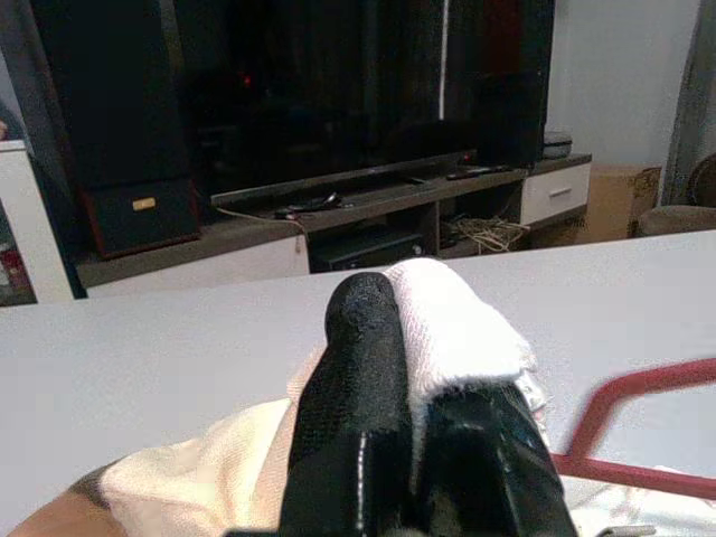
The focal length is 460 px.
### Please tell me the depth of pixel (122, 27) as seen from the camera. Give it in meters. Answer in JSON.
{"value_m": 0.881}

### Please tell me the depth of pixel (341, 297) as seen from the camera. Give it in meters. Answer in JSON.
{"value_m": 0.088}

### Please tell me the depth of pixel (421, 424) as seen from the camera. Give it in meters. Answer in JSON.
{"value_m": 0.063}

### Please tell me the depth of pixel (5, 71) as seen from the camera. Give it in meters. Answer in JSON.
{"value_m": 1.004}

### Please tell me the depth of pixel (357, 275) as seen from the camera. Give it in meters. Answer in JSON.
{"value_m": 0.095}

